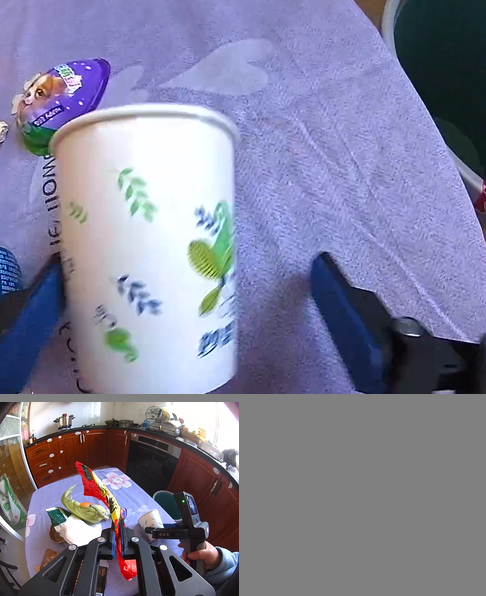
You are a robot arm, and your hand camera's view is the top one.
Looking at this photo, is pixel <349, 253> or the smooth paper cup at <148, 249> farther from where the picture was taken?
pixel <349, 253>
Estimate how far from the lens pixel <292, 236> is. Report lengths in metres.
about 0.134 metres
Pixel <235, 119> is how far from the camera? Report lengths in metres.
about 0.154 metres
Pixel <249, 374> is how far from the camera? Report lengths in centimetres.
about 12.2 centimetres
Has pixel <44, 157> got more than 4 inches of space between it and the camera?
yes
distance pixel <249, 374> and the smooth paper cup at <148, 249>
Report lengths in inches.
about 2.9 inches
